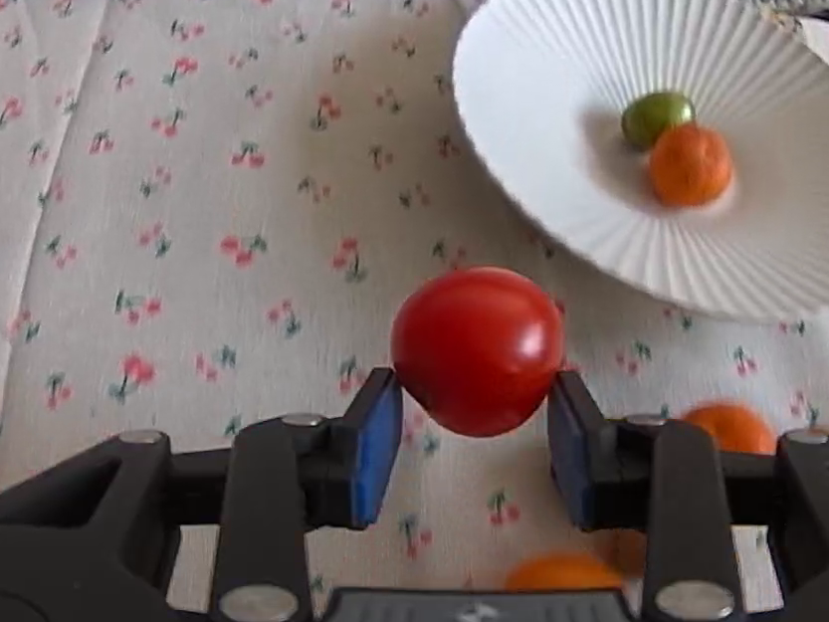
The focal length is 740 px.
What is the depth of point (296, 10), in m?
0.368
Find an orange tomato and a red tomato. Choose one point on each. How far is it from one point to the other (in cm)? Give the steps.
Orange tomato: at (687, 165), depth ≈ 30.7 cm
Red tomato: at (477, 340), depth ≈ 13.9 cm
Difference across the image ≈ 10.0 cm
Depth difference = 30.7 − 13.9 = 16.8 cm
Total distance = √(difference across the image² + depth difference²) = √(10.0² + 16.8²) = 19.6 cm
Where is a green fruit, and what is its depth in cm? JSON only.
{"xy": [660, 111], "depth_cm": 32.7}
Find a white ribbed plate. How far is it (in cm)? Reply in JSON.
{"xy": [548, 62], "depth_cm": 34.3}
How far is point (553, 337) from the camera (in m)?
0.144
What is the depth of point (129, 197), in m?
0.281
